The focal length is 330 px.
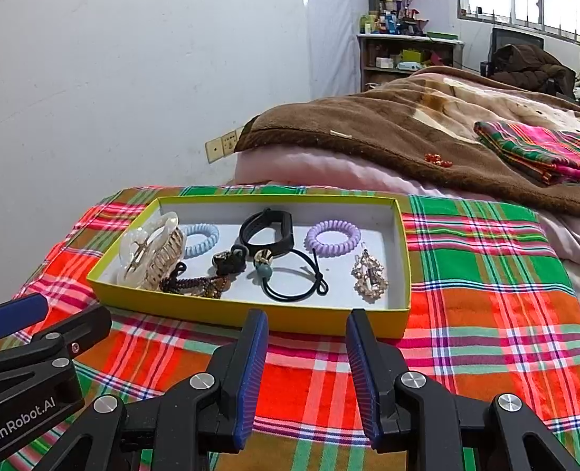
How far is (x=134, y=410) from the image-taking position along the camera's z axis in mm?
68

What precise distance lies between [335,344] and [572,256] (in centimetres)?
43.9

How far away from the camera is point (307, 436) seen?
0.167 meters

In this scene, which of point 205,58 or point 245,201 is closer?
point 245,201

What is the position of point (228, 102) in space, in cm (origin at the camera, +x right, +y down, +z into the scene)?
(-26.2, -56.2, 127.6)

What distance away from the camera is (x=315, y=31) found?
1.581 meters

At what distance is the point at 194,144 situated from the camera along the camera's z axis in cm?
120.2

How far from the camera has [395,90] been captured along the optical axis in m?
0.776

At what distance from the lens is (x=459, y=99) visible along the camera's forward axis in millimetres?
828

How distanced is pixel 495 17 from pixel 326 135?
7.720 feet

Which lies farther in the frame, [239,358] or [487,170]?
[487,170]

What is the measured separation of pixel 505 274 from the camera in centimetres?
25.4

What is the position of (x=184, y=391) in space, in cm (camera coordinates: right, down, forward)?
(-2.6, 3.8, 7.1)

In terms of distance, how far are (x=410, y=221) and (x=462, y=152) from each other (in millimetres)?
342

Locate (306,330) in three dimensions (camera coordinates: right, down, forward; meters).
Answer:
(0.011, 0.068, 0.227)

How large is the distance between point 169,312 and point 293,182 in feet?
1.221

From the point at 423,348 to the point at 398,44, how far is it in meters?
2.410

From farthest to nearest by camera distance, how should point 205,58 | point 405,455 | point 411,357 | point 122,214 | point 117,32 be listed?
point 205,58 > point 117,32 > point 122,214 > point 411,357 > point 405,455

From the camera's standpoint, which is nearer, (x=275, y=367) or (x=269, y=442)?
(x=269, y=442)

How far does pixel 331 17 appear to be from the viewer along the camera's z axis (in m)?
1.656

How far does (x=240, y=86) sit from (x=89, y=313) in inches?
53.34

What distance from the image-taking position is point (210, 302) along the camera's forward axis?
0.227 metres

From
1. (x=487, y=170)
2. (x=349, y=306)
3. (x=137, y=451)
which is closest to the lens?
(x=137, y=451)
